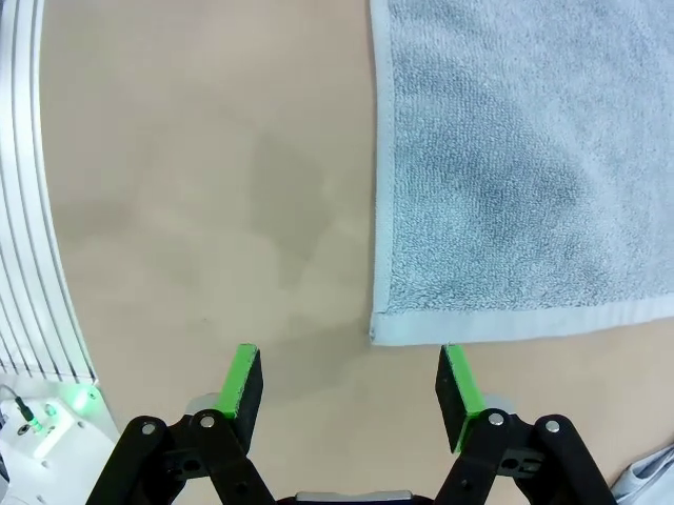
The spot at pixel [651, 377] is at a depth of 21.0 centimeters.
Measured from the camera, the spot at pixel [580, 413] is 21.5 centimeters away.
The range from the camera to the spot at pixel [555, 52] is 13.8 centimeters.
